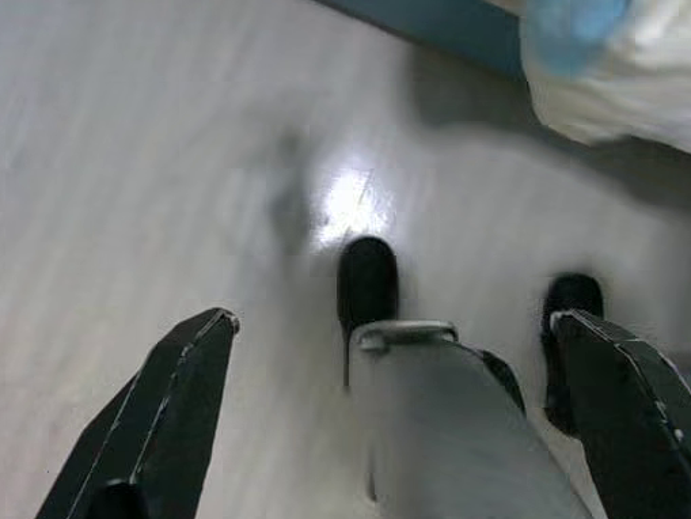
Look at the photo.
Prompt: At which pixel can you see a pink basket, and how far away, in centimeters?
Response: The camera can't see the pink basket from here.

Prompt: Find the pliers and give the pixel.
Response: I can't tell, because I don't see any pliers.

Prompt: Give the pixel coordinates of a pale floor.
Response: column 80, row 152

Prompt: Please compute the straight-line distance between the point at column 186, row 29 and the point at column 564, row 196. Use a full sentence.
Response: The estimated distance from the point at column 564, row 196 to the point at column 186, row 29 is 45.8 cm.

